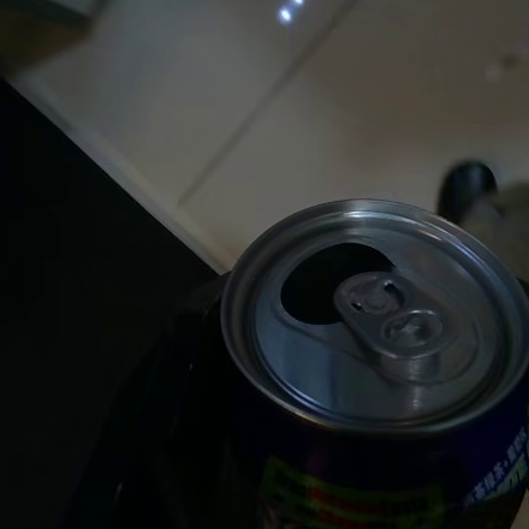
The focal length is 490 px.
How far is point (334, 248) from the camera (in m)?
0.090
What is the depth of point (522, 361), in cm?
7.3
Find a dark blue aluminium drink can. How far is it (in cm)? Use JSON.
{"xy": [378, 331], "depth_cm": 7.6}
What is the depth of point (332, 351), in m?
0.073
